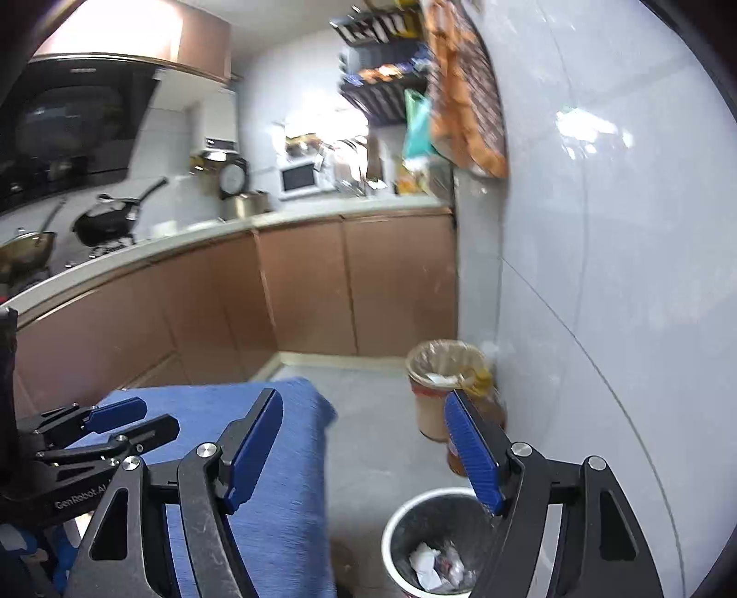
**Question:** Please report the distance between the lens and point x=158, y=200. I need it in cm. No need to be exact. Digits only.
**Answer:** 116

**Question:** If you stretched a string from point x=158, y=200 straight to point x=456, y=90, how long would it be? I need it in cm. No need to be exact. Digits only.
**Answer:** 152

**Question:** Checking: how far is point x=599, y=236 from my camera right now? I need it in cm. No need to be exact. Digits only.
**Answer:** 23

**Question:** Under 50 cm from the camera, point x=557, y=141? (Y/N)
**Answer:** Y

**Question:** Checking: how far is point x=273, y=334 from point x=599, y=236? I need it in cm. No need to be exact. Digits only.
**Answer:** 143

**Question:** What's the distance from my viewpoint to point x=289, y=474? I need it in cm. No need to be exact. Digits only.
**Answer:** 33

